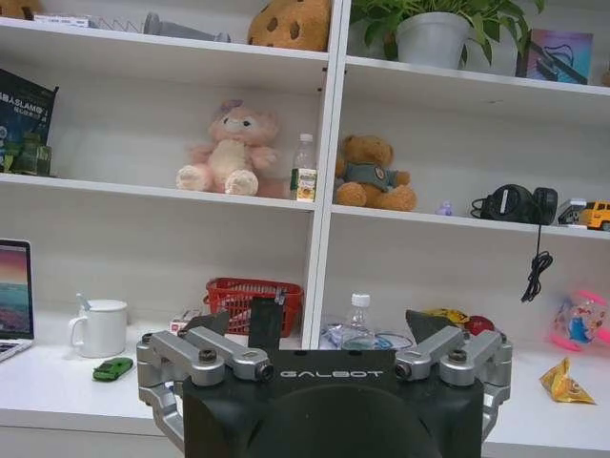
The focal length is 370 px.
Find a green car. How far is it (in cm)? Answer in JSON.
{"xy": [112, 367], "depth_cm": 63.2}
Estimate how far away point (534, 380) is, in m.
0.81
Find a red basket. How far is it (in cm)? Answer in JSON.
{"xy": [232, 295], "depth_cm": 90.8}
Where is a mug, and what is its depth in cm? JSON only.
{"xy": [100, 324], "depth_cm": 70.6}
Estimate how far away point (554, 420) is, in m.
0.64
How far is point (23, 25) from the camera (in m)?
0.81
